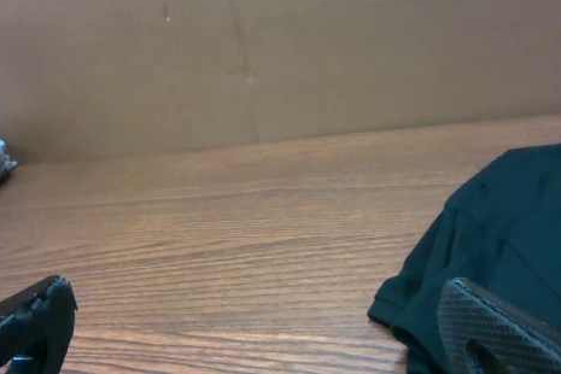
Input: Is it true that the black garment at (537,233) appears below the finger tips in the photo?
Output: No.
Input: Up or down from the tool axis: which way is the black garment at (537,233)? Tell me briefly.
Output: It's down.
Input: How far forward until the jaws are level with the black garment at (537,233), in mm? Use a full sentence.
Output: Counting only the direction the gripper points, the black garment at (537,233) is ahead of the jaw tips by 190 mm.
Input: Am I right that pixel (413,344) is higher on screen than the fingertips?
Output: No.
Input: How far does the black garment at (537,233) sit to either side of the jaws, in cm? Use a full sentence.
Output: Compared with the fingertips, the black garment at (537,233) sits off to the side by 22.8 cm to the right.
